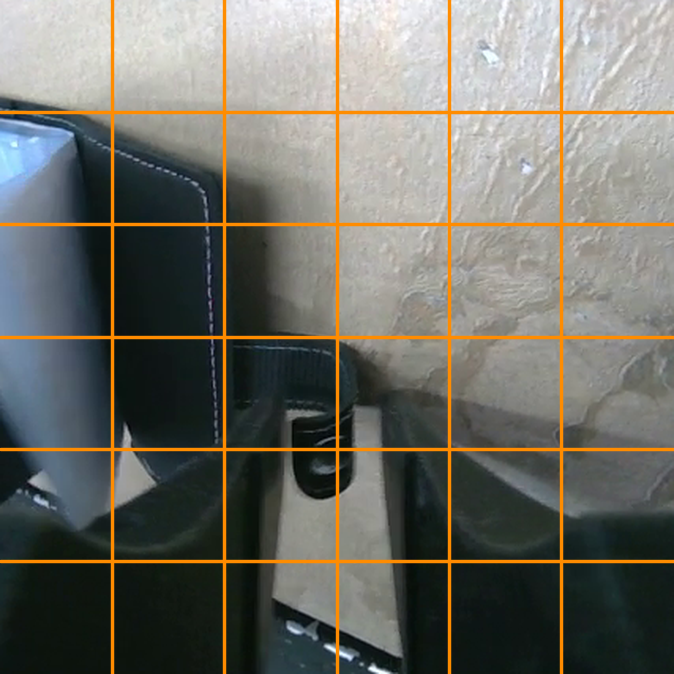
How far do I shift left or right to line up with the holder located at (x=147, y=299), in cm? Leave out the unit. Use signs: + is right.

-4.7

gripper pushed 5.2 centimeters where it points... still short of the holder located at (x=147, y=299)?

no

